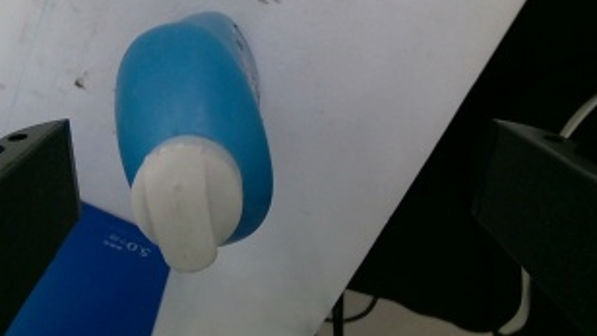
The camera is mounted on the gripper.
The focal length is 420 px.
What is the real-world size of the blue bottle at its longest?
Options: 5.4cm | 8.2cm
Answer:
8.2cm
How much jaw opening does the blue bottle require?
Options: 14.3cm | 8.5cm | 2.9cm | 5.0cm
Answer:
5.0cm
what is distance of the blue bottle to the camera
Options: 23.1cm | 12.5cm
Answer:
12.5cm
